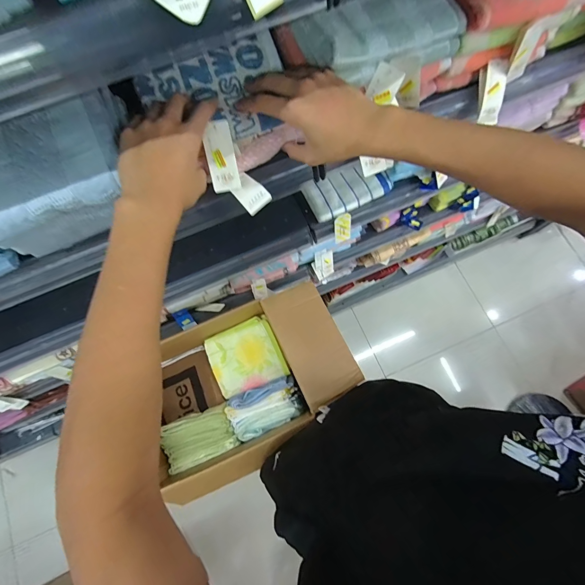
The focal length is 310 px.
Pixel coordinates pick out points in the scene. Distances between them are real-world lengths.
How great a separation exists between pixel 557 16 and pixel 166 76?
0.522 meters

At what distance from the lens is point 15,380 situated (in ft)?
2.548

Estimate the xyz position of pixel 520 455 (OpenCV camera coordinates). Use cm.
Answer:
(19.3, 13.8, 26.6)

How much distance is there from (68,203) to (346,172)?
0.527 m

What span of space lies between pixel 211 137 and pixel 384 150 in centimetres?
20.7

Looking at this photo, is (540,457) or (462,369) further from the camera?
(462,369)

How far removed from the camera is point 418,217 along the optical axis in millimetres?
988

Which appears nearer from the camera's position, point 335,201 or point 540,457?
point 540,457

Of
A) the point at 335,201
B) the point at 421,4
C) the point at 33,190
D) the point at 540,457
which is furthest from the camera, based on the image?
the point at 335,201

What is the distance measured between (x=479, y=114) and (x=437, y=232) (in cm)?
70.3

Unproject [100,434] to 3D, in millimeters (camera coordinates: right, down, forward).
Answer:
(-142, 104, 232)

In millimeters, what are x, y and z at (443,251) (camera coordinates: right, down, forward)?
(715, -196, 1486)

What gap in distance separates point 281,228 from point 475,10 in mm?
455

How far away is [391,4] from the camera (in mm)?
385

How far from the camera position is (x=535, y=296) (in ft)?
5.887

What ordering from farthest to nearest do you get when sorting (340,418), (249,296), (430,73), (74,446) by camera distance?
(249,296)
(340,418)
(430,73)
(74,446)

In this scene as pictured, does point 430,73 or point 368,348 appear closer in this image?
point 430,73

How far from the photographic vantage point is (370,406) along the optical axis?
0.523 metres

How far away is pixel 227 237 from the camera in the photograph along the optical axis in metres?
0.691

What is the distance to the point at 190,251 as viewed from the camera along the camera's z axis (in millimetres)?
672

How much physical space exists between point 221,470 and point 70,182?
23.94 inches

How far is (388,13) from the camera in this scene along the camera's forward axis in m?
0.381

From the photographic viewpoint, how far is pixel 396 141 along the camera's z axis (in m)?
0.346
